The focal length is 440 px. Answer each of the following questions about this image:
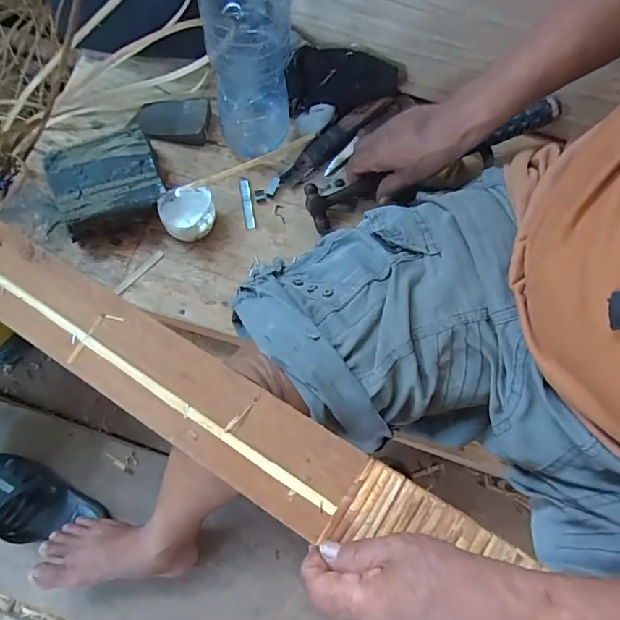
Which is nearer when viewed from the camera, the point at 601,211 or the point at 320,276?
the point at 601,211

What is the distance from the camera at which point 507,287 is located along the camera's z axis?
1.180ft

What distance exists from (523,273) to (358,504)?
218 mm

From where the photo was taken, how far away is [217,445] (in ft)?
1.166

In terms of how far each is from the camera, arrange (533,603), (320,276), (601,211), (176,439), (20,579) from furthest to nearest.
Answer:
(20,579) → (320,276) → (176,439) → (601,211) → (533,603)

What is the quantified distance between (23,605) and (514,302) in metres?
0.790

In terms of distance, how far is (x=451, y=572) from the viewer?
27.6 cm

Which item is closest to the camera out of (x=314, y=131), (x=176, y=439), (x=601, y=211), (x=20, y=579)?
(x=601, y=211)

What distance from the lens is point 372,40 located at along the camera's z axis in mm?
513

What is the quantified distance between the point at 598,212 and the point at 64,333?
0.424 meters

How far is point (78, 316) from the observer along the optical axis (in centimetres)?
38.9

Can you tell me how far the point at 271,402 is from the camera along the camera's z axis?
14.29 inches

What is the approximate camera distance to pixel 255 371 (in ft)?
1.226

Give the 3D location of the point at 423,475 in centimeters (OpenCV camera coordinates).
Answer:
(18.8, 27.7, 76.2)

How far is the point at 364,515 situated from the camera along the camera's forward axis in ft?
1.096

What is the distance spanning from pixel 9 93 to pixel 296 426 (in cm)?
109.8

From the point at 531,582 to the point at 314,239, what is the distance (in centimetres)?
35.4

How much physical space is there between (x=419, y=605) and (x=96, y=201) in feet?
1.445

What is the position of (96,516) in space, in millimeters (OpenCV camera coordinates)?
(-331, 318, 672)

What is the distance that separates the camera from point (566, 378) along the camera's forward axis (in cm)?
32.7

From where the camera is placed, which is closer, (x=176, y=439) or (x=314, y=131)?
(x=176, y=439)

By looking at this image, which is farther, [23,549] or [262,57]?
[23,549]

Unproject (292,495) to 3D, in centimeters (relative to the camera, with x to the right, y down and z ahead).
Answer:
(-1.4, 14.2, 34.3)
